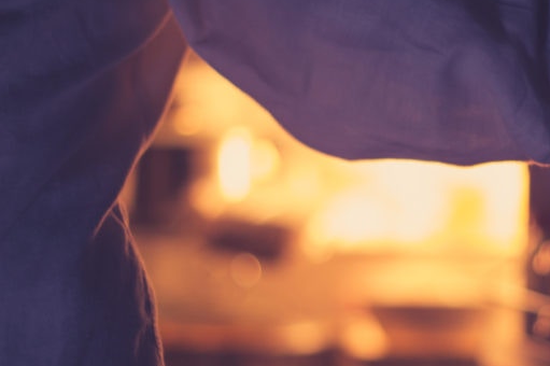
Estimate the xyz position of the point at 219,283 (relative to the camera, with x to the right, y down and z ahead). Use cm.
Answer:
(-16, 30, 280)

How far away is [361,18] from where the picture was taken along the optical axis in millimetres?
541

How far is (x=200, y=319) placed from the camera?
8.63 feet

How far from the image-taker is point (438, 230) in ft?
8.68

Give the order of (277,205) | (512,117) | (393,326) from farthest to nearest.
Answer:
1. (277,205)
2. (393,326)
3. (512,117)

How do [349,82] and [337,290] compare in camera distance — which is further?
[337,290]

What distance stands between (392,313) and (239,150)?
2.51 feet

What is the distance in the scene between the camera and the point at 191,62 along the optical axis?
2.75m

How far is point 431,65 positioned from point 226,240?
206 centimetres

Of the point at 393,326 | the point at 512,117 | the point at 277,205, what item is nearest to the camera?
the point at 512,117

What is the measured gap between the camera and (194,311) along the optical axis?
269 cm

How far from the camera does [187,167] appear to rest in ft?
9.23

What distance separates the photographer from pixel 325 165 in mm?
2731

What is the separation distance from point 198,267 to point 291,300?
30cm

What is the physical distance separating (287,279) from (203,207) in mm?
321

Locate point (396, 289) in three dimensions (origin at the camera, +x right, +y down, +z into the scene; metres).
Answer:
(0.34, 0.30, 2.59)

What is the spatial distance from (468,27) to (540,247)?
0.75 meters

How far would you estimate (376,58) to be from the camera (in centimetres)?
55

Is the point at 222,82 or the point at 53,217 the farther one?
the point at 222,82

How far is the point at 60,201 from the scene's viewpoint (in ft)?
1.90

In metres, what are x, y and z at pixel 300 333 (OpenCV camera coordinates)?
(0.07, 0.40, 2.52)

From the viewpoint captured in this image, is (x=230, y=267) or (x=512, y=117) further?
(x=230, y=267)

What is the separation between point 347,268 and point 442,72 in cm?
221
